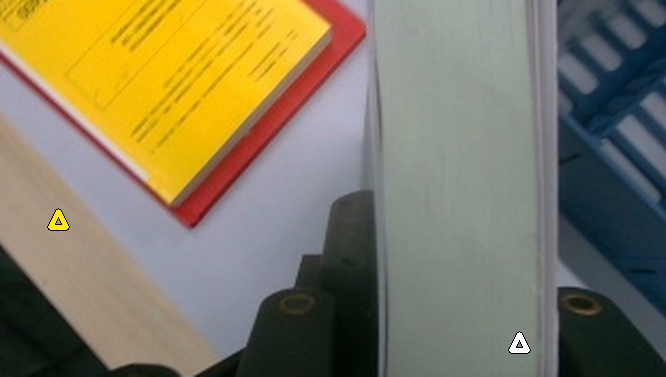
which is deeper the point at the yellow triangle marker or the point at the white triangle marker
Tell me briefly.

The point at the yellow triangle marker is further.

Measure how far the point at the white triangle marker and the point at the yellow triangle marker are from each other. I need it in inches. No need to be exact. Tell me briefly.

14 inches

